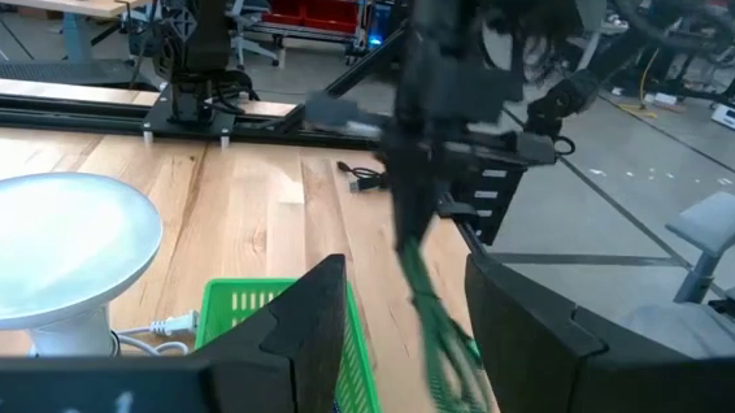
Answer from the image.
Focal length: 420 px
Please tell me the depth of the point at (631, 109) as seen from the camera. Tell me briefly. The scene depth at the point at (631, 109) is 461.2 cm.
Range to the point at (725, 112)? Tell me briefly. The point at (725, 112) is at a depth of 448.4 cm.
depth from camera for the point at (675, 242)
Answer in a sentence. The distance from the camera to the point at (675, 242) is 237.6 cm.
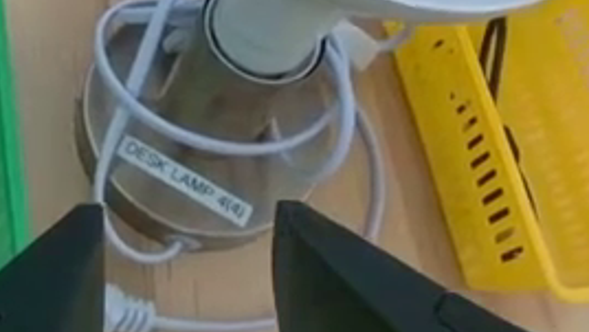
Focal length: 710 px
Please tell me the depth of the point at (313, 71) as seen from the camera. Tell me briefly. The scene depth at the point at (313, 71) is 22.4 cm.
Range to the point at (528, 159)? Tell me briefly. The point at (528, 159) is at a depth of 34.4 cm.
depth from camera for the point at (315, 108)
Answer in a sentence. The distance from the camera to the point at (315, 108) is 23.6 cm.
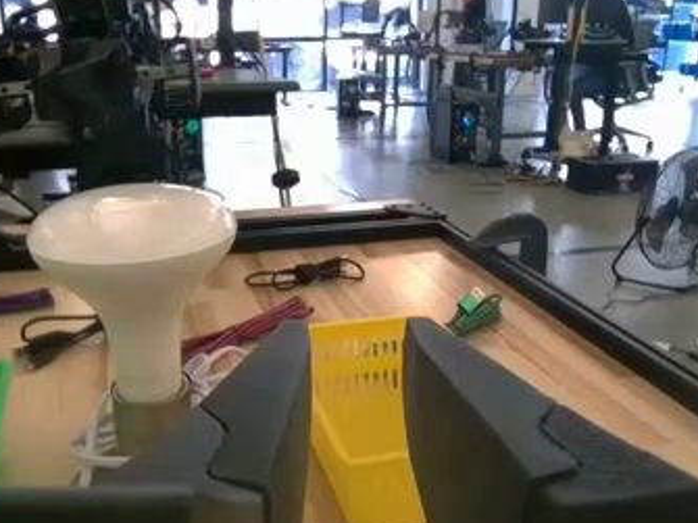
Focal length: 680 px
Please tell me the depth of the point at (578, 324) as seen from the camera. Tell me briefly. The scene depth at the point at (578, 324) is 59.1 cm.
Range to the point at (696, 234)? Tell me briefly. The point at (696, 234) is at a depth of 309.1 cm.
depth from camera for the point at (361, 84)
Answer in a sentence. The distance from the camera to the point at (361, 84) is 504.6 cm.
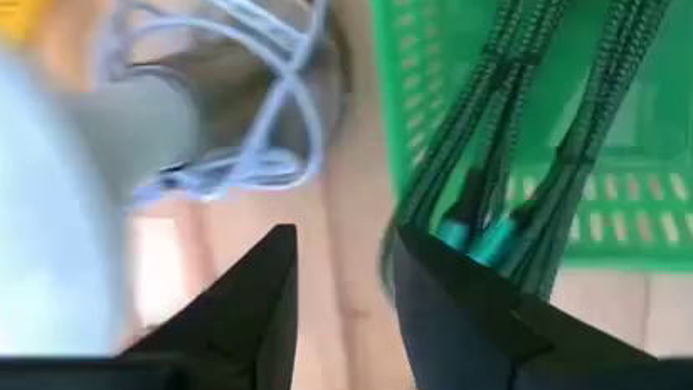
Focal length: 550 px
Please tell me the depth of the point at (421, 372) as seen from the camera. Tell me briefly. The scene depth at the point at (421, 372) is 9.2 cm.
Range to the point at (325, 216)? Tell me briefly. The point at (325, 216) is at a depth of 26.6 cm.
depth from camera for the point at (224, 333)
Answer in a sentence. The distance from the camera to the point at (224, 333) is 6.3 cm.
